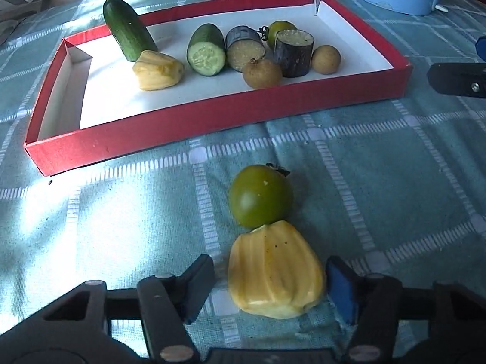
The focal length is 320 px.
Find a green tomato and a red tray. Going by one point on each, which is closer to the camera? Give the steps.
Green tomato: pixel (260, 201), depth ~ 16.7 cm
Red tray: pixel (213, 112), depth ~ 21.1 cm
Depths: 16.7 < 21.1
Answer: green tomato
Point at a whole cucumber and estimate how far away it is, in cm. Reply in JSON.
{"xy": [129, 26], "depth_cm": 25.5}
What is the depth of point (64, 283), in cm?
15.2
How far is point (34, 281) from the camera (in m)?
0.149
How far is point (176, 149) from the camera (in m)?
0.221
